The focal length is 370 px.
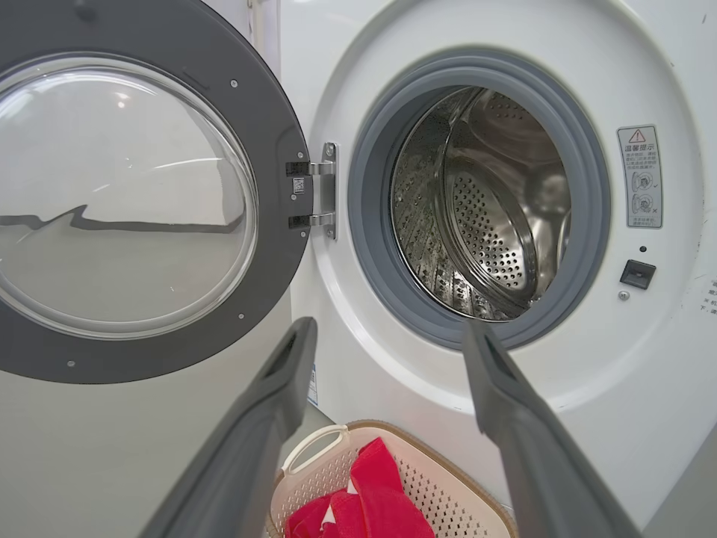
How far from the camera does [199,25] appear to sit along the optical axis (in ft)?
1.232

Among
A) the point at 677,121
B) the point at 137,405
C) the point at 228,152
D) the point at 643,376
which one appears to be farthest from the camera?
the point at 137,405

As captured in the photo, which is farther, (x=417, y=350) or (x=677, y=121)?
(x=417, y=350)

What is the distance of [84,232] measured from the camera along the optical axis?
1.248ft

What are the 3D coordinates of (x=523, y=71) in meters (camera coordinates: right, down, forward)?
(0.145, -0.175, 0.313)

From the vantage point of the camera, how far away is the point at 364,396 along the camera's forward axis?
1.953 feet

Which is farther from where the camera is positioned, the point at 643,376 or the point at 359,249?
the point at 359,249

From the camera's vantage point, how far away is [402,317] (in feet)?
1.687

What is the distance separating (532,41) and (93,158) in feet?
1.385

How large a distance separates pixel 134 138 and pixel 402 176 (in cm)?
36.1

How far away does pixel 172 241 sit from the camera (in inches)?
16.84

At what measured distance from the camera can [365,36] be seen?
0.415 metres

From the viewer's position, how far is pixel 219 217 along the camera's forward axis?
44.5 centimetres

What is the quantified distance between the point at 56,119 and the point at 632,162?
1.650 ft

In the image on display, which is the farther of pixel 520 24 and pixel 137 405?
pixel 137 405

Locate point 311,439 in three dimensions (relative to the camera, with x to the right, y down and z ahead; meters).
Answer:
(-0.062, 0.227, 0.489)

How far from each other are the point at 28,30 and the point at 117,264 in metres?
0.226

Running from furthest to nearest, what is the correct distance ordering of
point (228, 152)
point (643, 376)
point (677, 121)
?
point (228, 152), point (643, 376), point (677, 121)

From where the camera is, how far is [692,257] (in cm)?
25.7

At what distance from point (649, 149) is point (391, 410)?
17.85 inches

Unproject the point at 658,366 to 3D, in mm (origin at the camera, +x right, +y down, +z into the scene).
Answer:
(248, 81, 286)

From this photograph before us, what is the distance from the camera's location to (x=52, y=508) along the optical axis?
0.535 m

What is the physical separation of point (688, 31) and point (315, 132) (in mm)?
406
